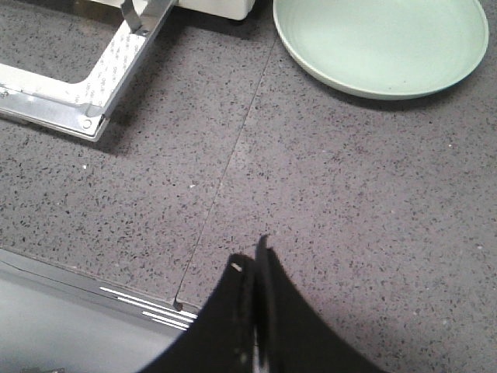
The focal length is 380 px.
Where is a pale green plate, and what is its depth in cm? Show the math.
Pixel: (384, 50)
Edge pixels: (288, 49), (485, 49)
Span in pixels = 485 - 288 = 197 px
Real span ~ 17.5 cm
Depth = focal length * real span / span in pixels = 380 * 17.5 / 197 = 33.8 cm
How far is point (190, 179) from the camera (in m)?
0.31
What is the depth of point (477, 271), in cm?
27.6
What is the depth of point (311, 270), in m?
0.27
